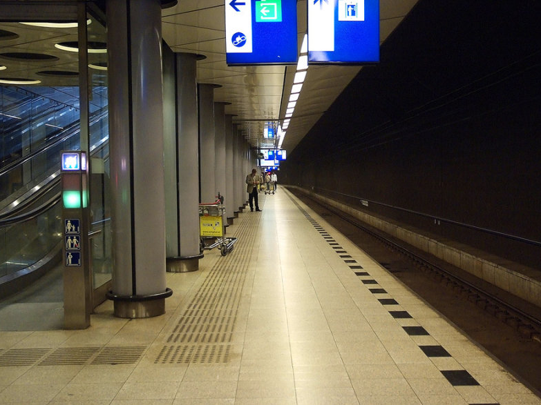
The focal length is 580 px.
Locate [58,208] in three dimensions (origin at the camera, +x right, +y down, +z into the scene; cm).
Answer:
(-322, 9, 886)

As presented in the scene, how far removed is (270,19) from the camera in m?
6.51

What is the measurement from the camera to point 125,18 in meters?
6.01

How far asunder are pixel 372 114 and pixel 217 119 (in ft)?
18.8

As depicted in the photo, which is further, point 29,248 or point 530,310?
point 29,248

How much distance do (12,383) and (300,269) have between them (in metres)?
5.53

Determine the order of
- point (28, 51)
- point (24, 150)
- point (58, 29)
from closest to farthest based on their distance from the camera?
point (58, 29), point (28, 51), point (24, 150)

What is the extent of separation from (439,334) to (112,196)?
11.6ft

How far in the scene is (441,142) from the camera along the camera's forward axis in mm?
12346

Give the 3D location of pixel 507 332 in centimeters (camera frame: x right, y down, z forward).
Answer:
(240, 132, 592)

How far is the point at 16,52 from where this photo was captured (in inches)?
348

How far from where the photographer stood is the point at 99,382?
4171mm

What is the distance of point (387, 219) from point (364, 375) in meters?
13.7

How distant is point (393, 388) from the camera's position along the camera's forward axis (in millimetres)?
3973

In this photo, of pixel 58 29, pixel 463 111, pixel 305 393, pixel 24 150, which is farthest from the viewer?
pixel 24 150

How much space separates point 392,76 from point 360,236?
13.9 ft

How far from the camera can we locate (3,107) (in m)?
13.2

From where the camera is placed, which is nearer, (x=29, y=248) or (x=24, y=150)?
(x=29, y=248)

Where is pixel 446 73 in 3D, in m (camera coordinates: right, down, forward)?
(3.36, -2.47, 11.14)

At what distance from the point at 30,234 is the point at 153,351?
15.4ft

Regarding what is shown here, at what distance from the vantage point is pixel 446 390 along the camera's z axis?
3.92 m

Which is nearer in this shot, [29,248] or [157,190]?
[157,190]

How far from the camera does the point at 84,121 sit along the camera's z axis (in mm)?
5874
